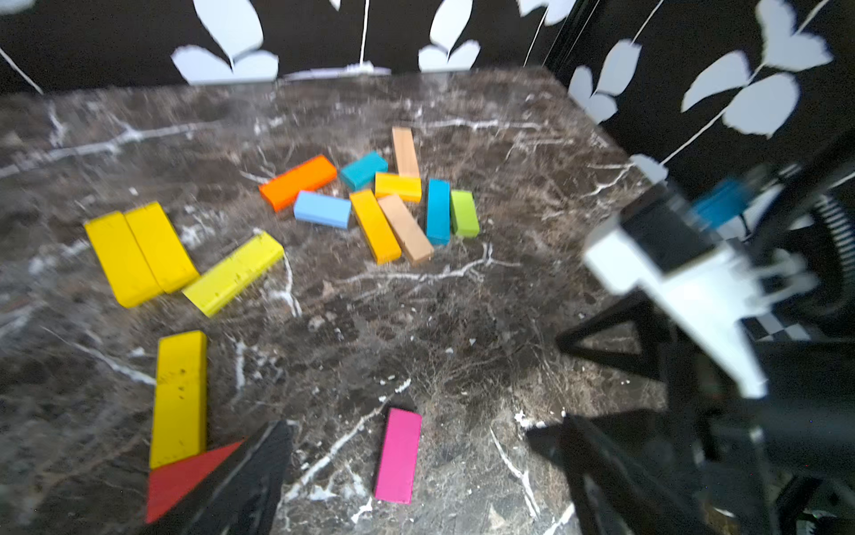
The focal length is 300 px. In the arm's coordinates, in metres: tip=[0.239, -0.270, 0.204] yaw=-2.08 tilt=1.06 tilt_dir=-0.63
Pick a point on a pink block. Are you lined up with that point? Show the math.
Pink block: pixel (397, 455)
Spot straight below the gripper: (370, 455)
Offset right in the picture: about 0.021 m
Offset up in the picture: about -0.001 m
Picture right, in the arm's axes = (cos(yaw), sin(yaw)) = (cos(-2.08), sin(-2.08)) = (-0.487, -0.873)
Picture up, in the arm's axes = (-sin(yaw), cos(yaw)) = (0.873, -0.487)
Move = offset right * picture right + offset up * picture up = 0.021 * (-0.487, -0.873) + (-0.001) * (0.873, -0.487) = (-0.011, -0.018) m
Goal = tip + move = (0.239, -0.270) + (-0.011, -0.018) = (0.228, -0.288) m
Distance to move = sqrt((-0.011)^2 + (-0.018)^2) = 0.021 m
Lined up (within 0.02 m)? 0.021 >= 0.02, so no
